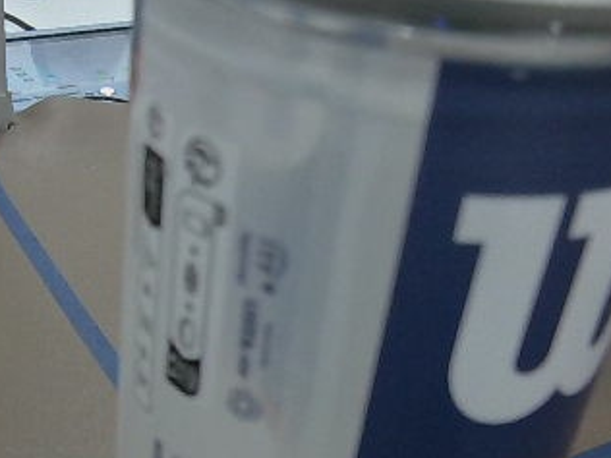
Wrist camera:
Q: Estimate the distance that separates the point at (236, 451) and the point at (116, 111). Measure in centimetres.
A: Roughly 52.3 centimetres in a straight line.
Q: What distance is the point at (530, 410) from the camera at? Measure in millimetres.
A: The camera is 110 millimetres from the point at (530, 410).
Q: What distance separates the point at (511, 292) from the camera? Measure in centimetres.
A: About 9.9 centimetres from the camera.
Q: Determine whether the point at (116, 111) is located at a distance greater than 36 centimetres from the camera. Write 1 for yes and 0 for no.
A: 1
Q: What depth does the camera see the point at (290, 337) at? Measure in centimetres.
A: I'd say 10.3 centimetres.
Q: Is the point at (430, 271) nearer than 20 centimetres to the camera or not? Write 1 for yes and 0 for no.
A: 1
